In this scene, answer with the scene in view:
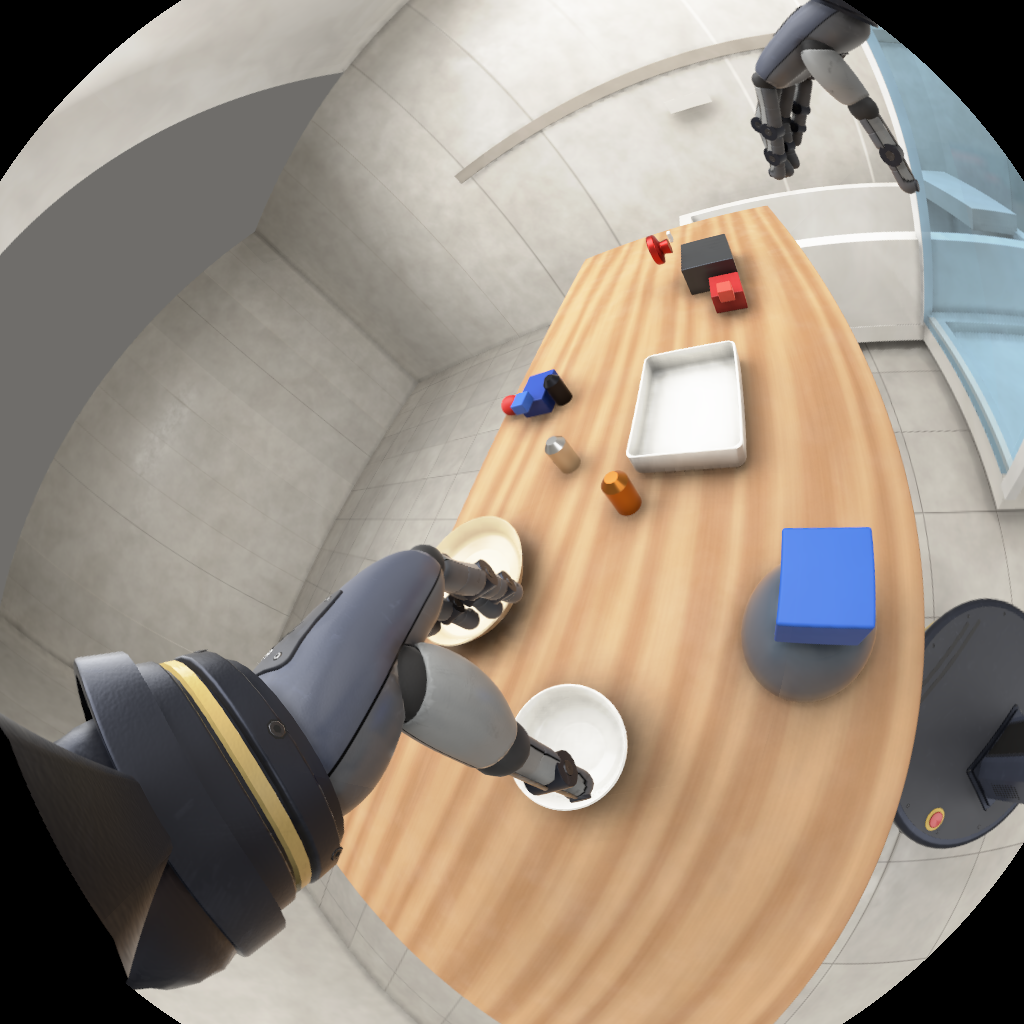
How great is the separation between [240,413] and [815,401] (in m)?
3.64

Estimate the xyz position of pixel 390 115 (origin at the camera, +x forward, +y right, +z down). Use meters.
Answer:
(1.313, -0.812, -2.649)

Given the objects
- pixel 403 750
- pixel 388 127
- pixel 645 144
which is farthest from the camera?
pixel 388 127

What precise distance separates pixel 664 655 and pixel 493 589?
0.17 m

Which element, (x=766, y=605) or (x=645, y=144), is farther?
(x=645, y=144)

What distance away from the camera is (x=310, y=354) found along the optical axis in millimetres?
3037

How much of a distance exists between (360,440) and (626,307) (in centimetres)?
343.7

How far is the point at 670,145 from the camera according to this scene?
117.2 cm

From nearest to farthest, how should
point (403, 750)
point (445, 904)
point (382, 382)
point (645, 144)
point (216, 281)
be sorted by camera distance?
point (445, 904), point (403, 750), point (645, 144), point (216, 281), point (382, 382)

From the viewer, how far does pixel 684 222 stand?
1.36 m

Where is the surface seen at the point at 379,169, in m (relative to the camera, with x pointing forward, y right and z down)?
(1.737, -0.974, -2.518)

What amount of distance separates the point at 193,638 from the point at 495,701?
140.51 inches

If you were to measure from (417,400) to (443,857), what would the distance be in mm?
3854

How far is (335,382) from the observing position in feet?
10.72

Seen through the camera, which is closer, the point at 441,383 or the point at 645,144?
the point at 645,144

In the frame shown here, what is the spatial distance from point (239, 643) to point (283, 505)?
4.398ft

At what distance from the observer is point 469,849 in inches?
9.39

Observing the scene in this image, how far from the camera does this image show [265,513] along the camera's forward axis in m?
2.77

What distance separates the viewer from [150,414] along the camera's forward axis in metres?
1.91

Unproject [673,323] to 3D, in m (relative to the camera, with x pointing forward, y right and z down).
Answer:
(0.471, 0.245, -0.286)

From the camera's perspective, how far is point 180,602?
6.965 feet

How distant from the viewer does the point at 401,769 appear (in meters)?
0.34

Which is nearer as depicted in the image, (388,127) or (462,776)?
(462,776)
